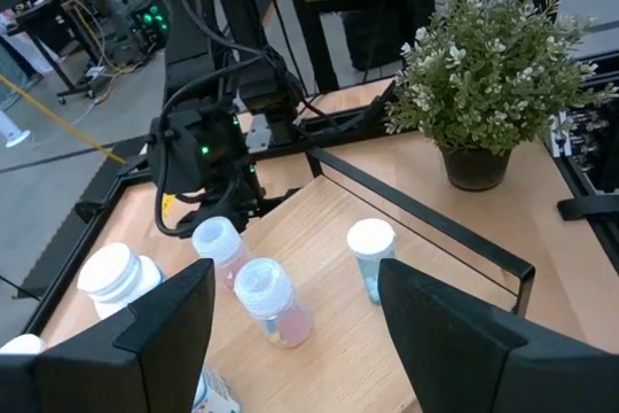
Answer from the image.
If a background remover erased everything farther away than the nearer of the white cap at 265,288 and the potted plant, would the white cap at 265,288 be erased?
No.
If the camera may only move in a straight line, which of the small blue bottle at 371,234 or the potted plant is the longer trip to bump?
The potted plant.
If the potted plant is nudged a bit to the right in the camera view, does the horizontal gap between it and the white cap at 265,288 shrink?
No.
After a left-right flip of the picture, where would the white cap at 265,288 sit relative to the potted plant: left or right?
Right.
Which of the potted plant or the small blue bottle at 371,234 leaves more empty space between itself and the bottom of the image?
The potted plant.
